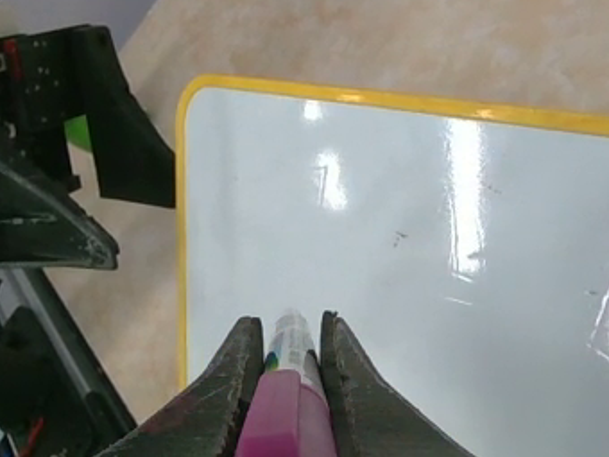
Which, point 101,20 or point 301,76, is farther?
point 101,20

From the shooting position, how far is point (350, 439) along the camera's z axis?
3.31 inches

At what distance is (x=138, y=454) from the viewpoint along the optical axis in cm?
8.0

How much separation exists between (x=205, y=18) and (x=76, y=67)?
1.023 ft

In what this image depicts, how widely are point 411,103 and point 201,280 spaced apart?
0.152m

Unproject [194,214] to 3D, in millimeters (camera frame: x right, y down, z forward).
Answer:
(-53, -7, 338)

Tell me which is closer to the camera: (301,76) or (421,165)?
(421,165)

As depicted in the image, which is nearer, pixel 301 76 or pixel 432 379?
pixel 432 379

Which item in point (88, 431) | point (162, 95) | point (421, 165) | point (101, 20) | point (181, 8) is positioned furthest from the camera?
point (101, 20)

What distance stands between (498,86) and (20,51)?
28.2 cm

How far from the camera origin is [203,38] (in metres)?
0.680

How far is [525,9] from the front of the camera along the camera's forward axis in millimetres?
455

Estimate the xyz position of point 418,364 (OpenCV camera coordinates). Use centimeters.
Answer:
(4.1, 4.9, 25.1)

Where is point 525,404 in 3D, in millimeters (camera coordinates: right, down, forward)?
(70, 56, 221)

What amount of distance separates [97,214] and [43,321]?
4.38 inches

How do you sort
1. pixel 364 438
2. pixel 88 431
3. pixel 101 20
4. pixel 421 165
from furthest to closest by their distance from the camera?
1. pixel 101 20
2. pixel 88 431
3. pixel 421 165
4. pixel 364 438

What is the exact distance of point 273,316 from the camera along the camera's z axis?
0.306 meters

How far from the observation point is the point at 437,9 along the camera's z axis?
1.654ft

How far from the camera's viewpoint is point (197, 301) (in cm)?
34.9

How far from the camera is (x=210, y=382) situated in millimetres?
109

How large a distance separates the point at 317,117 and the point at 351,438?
0.639ft

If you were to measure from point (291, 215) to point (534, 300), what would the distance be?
0.109m

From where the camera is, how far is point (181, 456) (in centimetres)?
8.0
